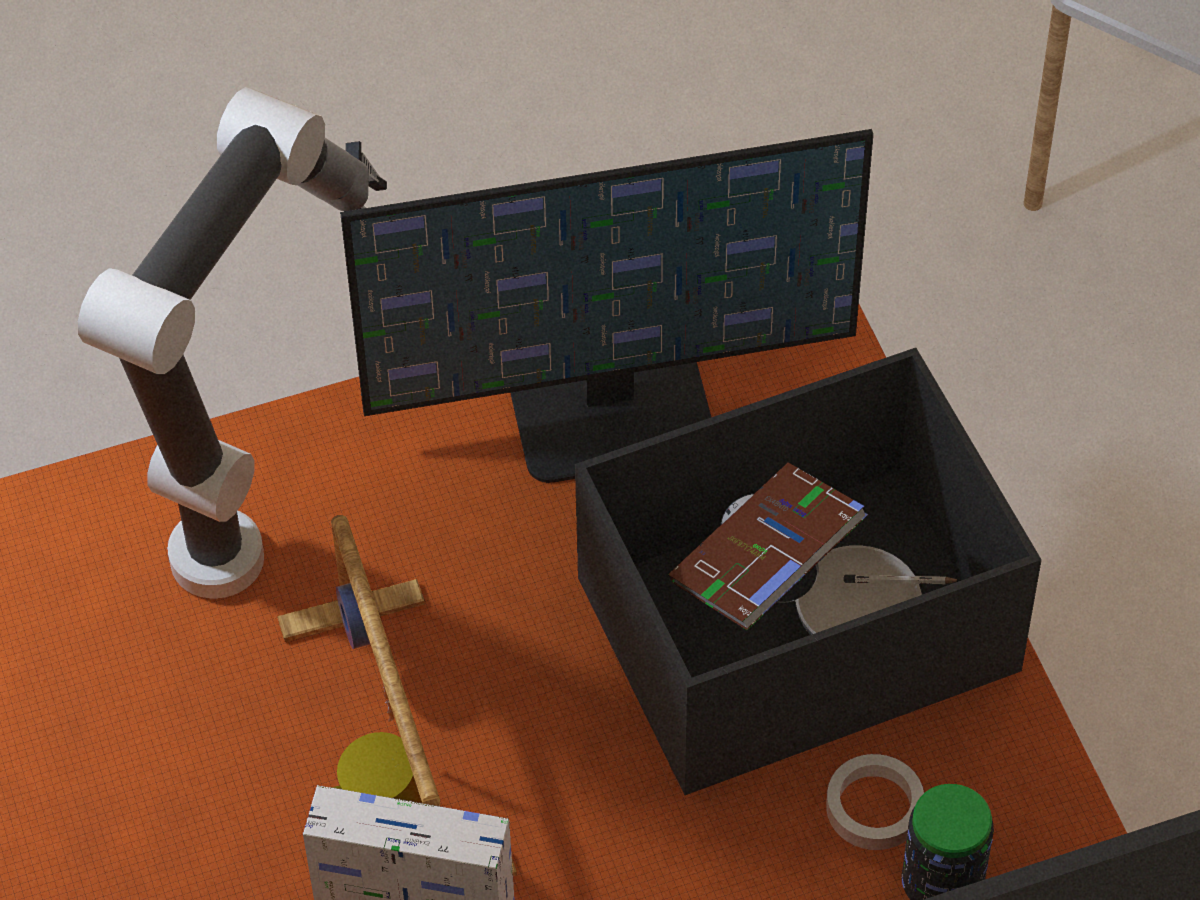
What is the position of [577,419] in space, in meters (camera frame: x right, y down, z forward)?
(-0.026, -0.035, 3.801)

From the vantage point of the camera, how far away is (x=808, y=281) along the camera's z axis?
145.04 inches

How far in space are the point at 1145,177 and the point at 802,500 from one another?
5.383ft

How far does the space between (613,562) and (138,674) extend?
55.1 cm

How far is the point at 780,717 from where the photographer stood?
136.77 inches

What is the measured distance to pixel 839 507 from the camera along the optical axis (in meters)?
3.465

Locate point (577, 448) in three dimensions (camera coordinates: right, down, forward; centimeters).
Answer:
(-2.6, -0.2, 377.8)

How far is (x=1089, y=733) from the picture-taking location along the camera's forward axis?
439.2 centimetres

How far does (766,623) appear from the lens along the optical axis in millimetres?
3646

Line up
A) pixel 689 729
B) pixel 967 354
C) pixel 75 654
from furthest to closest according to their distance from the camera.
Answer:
pixel 967 354 > pixel 75 654 > pixel 689 729

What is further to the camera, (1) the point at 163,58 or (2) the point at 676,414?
(1) the point at 163,58

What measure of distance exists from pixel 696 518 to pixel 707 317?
226mm

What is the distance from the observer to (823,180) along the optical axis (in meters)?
3.545

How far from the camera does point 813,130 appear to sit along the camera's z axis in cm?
500.9

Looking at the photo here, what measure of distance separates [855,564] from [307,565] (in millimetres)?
610

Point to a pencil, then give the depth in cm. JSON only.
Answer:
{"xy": [898, 579], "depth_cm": 361.5}

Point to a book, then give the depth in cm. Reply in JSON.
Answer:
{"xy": [767, 545], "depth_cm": 346.7}

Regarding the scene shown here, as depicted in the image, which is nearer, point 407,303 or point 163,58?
point 407,303

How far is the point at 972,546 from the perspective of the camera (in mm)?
3603
